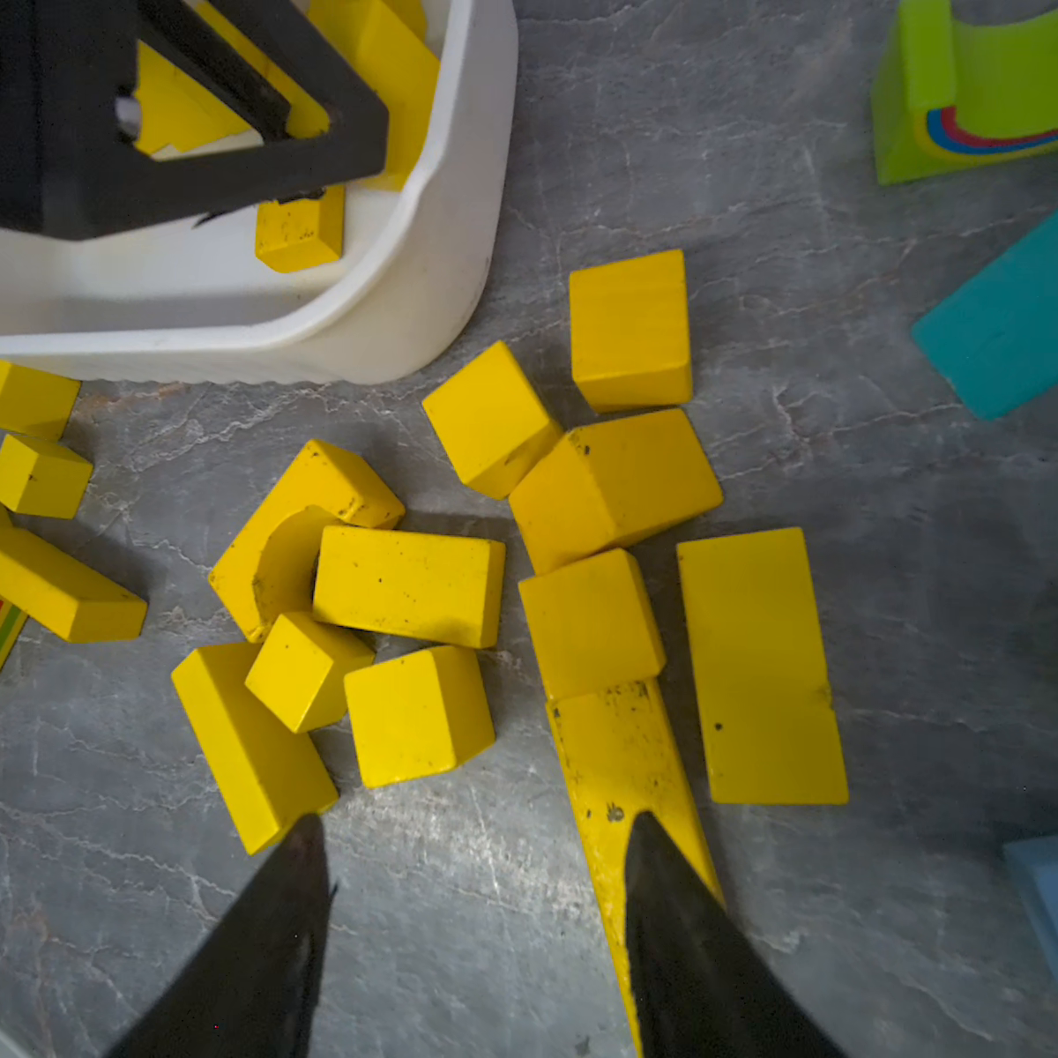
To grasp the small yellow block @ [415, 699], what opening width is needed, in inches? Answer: ~1.5 in
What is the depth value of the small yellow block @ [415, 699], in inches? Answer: ~6.4 in
